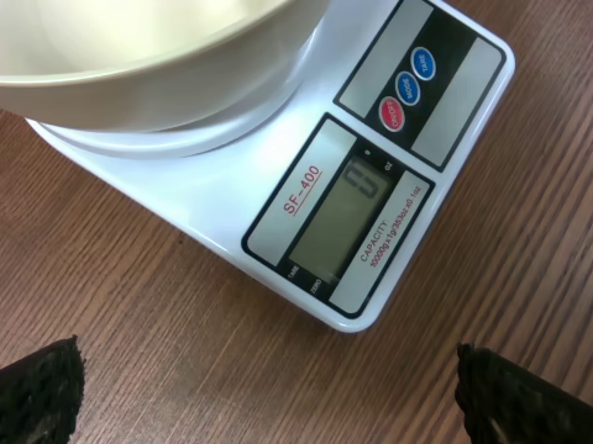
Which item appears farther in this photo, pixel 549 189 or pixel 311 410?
pixel 549 189

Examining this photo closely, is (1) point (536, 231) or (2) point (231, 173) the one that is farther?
(1) point (536, 231)

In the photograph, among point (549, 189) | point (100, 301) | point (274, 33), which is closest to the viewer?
point (274, 33)

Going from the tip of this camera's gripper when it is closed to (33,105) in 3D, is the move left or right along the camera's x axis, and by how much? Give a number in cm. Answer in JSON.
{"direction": "left", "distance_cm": 5.7}

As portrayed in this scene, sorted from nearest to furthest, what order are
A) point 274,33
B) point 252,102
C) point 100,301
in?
point 274,33 → point 252,102 → point 100,301

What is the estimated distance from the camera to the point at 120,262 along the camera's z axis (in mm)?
176

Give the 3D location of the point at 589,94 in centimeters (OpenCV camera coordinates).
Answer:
(14.5, -6.3, 20.4)

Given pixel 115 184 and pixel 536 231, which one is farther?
pixel 536 231

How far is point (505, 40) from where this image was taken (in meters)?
0.208

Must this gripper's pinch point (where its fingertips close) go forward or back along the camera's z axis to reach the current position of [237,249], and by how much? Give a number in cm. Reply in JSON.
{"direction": "forward", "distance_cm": 6.2}

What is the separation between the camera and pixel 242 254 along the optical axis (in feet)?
0.516

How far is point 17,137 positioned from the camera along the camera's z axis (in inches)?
7.34

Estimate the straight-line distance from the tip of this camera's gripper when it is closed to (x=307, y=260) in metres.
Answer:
0.069

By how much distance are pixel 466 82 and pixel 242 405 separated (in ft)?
0.563

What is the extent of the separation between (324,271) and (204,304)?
0.182ft

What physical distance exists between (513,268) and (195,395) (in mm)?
151

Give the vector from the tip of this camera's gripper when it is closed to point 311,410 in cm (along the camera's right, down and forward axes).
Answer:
(1.2, 4.5, 7.3)

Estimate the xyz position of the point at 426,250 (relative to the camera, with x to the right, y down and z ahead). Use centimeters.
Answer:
(5.9, 1.3, 18.4)

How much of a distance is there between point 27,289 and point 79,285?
0.077ft

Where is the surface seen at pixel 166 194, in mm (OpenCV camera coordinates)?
(-53, -11, 160)

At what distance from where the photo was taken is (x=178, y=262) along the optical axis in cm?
17.8

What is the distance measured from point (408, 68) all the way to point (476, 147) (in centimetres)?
5.1

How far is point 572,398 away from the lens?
71mm

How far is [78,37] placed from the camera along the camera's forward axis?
15.5 cm

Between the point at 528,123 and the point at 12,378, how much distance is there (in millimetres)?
222

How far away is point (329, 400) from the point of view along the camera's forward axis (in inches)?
6.66

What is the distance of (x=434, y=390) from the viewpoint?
0.565 feet
